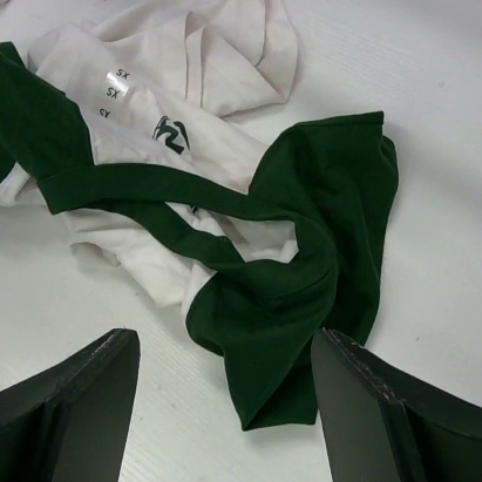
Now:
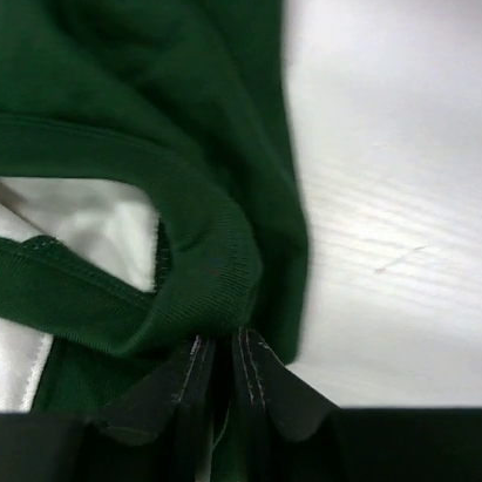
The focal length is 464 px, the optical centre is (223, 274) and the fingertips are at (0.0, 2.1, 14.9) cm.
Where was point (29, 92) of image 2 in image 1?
[275, 194]
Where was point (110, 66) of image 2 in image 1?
[309, 194]
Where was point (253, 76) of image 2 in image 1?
[370, 219]
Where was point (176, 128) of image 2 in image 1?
[327, 225]
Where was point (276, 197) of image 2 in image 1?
[366, 275]
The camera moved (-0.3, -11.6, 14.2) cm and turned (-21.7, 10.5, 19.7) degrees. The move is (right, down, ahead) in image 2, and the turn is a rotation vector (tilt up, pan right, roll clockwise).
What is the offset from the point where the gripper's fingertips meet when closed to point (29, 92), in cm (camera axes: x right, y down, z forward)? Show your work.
Match in image 1: (275, 194)
Lens distortion: small
Corrected for the turn = (275, 194) rotated by (21.7, -10.5, -19.7) degrees = (123, -7)
Parallax in y = -7 - 92 = -99 px
Pixels from centre = -7 - 274 = -281 px
Depth = (focal length * move down - pixels from centre * move ahead) / parallax = (464 * (-11.6) - (-281) * 14.2) / (-99) = (-5382.4 - (-3990.2)) / (-99) = -1392.2 / (-99) = 14.1 cm
Right of the camera = (x - centre x) * depth / focal length = (29 - 223) * 14.1 / 464 = -5.9 cm
Down from the camera = (y - centre y) * depth / focal length = (92 - 274) * 14.1 / 464 = -5.5 cm
From the fingertips = (right, down, depth) - fingertips = (-5.9, -5.5, 14.1) - (0.0, 2.1, 14.9) = (-5.9, -7.6, -0.8) cm
If I closed now, would that point be between the fingertips? no
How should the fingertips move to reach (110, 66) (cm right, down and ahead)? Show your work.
Match in image 1: (309, 194)
Lens distortion: small
Corrected for the turn = (309, 194) rotated by (21.7, -10.5, -19.7) degrees = (160, -19)
Parallax in y = -19 - 66 = -85 px
Pixels from centre = -19 - 274 = -293 px
Depth = (focal length * move down - pixels from centre * move ahead) / parallax = (464 * (-11.6) - (-293) * 14.2) / (-85) = (-5382.4 - (-4160.6)) / (-85) = -1221.8 / (-85) = 14.4 cm
Right of the camera = (x - centre x) * depth / focal length = (110 - 223) * 14.4 / 464 = -3.5 cm
Down from the camera = (y - centre y) * depth / focal length = (66 - 274) * 14.4 / 464 = -6.5 cm
From the fingertips = (right, down, depth) - fingertips = (-3.5, -6.5, 14.4) - (0.0, 2.1, 14.9) = (-3.5, -8.6, -0.5) cm
If I closed now, would that point be between the fingertips? no
